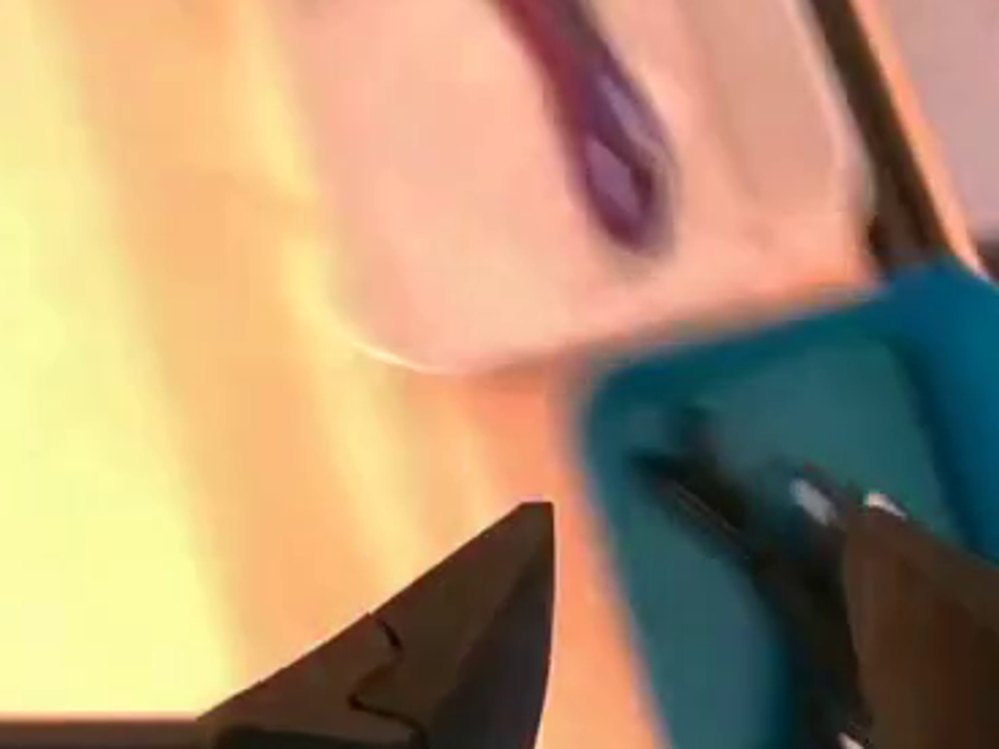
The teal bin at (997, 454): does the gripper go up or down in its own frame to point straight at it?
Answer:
Down.
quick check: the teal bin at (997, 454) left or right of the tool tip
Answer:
Right.
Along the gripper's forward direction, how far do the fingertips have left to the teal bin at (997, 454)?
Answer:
14.2 centimeters.
